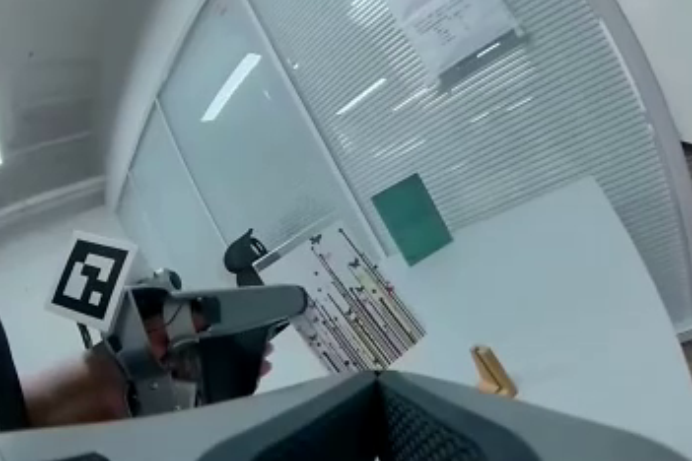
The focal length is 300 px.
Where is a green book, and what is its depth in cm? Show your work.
Location: (416, 227)
Edge pixels: (390, 231), (435, 207)
Size in the image = sqrt((435 - 390)**2 + (231 - 207)**2) = 51 px
Actual size ~ 16.4 cm
Depth = focal length * actual size / size in the image = 300 * 16.4 / 51 = 96.5 cm
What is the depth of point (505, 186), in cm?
96.1
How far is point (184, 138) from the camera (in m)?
1.720
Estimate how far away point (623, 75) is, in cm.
67.6
